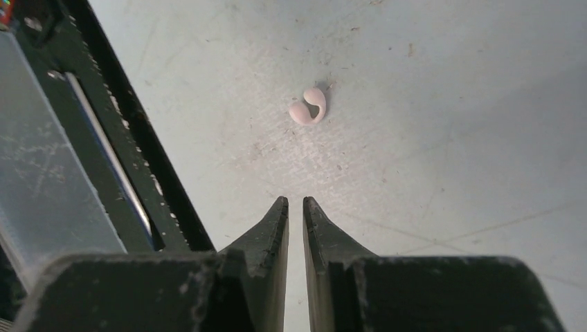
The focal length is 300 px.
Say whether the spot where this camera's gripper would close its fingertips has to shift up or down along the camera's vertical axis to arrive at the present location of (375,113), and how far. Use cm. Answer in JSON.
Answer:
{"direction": "up", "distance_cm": 5.3}

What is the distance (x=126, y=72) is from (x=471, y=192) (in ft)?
1.06

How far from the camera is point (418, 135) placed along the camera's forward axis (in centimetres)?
18.8

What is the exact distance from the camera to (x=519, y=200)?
172mm

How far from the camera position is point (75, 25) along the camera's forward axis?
1.035ft

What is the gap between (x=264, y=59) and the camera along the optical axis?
22.3 centimetres

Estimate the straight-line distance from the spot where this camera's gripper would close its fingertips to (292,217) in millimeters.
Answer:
105

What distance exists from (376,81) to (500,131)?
7.6 centimetres

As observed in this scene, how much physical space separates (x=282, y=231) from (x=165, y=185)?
0.842ft

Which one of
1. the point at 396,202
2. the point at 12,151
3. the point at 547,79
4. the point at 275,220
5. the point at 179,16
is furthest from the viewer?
the point at 12,151

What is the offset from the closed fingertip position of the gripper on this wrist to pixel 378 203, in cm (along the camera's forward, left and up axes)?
(6.3, -5.9, -0.9)

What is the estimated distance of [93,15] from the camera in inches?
12.01

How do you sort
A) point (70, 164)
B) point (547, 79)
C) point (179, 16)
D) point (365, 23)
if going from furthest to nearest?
point (70, 164) → point (179, 16) → point (365, 23) → point (547, 79)

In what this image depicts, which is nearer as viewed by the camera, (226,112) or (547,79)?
(547,79)

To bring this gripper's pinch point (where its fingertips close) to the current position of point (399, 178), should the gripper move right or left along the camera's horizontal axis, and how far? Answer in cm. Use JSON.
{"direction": "right", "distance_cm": 7.0}

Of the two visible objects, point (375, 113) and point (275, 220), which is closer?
point (275, 220)

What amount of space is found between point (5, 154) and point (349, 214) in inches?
22.83

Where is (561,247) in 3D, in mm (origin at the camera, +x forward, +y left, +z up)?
(168, -151, -46)

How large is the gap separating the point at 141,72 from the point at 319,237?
27.8 centimetres

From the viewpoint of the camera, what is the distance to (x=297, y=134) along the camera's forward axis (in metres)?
0.23

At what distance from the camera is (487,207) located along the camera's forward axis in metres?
0.18

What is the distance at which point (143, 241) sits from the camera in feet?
1.19

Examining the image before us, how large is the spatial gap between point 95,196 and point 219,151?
0.760 ft

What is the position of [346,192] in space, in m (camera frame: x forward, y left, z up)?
(0.222, -0.037, -0.019)

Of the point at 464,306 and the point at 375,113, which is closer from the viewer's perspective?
the point at 464,306

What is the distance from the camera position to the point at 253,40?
223 millimetres

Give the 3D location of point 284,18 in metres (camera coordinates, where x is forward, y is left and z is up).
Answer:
(0.208, 0.008, 0.104)
